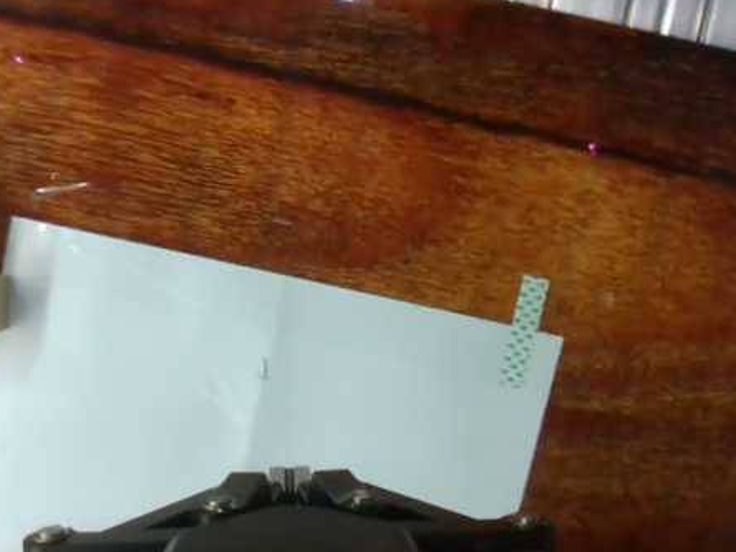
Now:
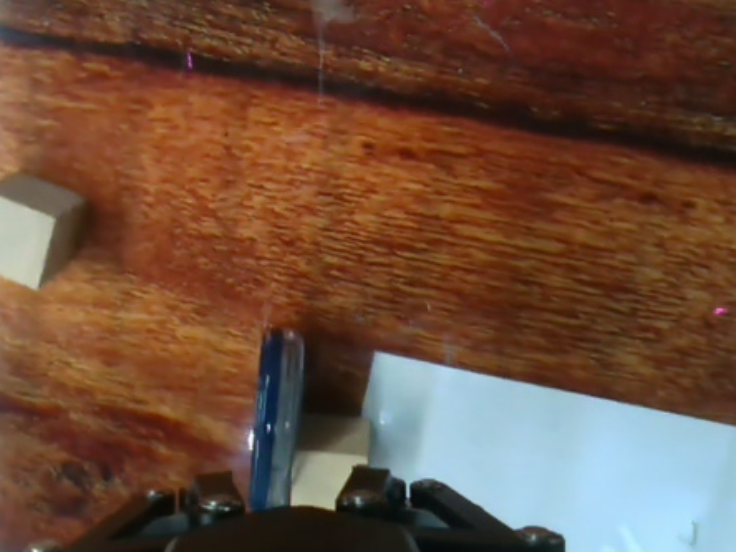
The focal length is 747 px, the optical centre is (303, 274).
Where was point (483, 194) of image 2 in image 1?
[89, 89]
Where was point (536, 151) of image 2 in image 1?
[124, 58]
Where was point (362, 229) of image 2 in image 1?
[2, 115]
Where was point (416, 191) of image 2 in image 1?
[42, 86]
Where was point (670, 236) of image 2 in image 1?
[221, 124]
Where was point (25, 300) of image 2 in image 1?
out of view
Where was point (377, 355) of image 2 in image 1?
[13, 219]
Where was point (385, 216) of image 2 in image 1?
[19, 105]
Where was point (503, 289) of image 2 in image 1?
[107, 164]
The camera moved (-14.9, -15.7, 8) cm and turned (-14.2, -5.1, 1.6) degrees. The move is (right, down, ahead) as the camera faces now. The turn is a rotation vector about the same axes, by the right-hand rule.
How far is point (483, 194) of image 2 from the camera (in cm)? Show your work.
Same point in image 1: (89, 89)
Lens distortion: small
With the camera's turn undone = (89, 89) rotated by (14.2, 5.1, -1.6) degrees = (134, -112)
Disparity in x = 134 - 483 = -349 px
Pixels from centre = 134 - 303 = -169 px
Depth = (focal length * move right - pixels from centre * move ahead) / disparity = (747 * (-14.9) - (-169) * 8) / (-349) = (-11130.3 - (-1352)) / (-349) = -9778.3 / (-349) = 28.0 cm
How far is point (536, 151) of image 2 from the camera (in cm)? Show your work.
Same point in image 1: (124, 58)
Lens distortion: small
With the camera's turn undone = (124, 58) rotated by (14.2, 5.1, -1.6) degrees = (168, -152)
Disparity in x = 168 - 536 = -368 px
Pixels from centre = 168 - 303 = -135 px
Depth = (focal length * move right - pixels from centre * move ahead) / disparity = (747 * (-14.9) - (-135) * 8) / (-368) = (-11130.3 - (-1080)) / (-368) = -10050.3 / (-368) = 27.3 cm
